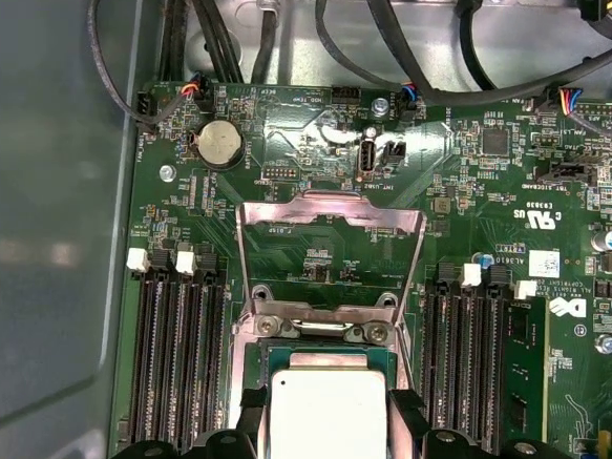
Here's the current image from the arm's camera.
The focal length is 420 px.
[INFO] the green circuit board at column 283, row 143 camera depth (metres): 0.189
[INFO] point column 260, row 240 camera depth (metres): 0.185
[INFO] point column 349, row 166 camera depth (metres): 0.187
